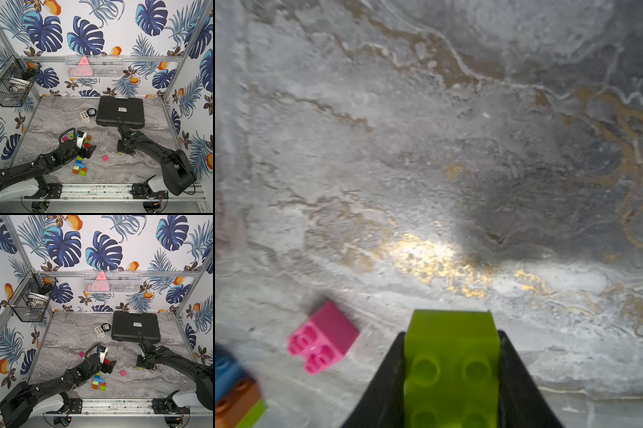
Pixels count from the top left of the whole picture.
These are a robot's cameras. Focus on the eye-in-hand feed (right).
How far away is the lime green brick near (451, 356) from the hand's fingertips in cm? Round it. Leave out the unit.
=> 2
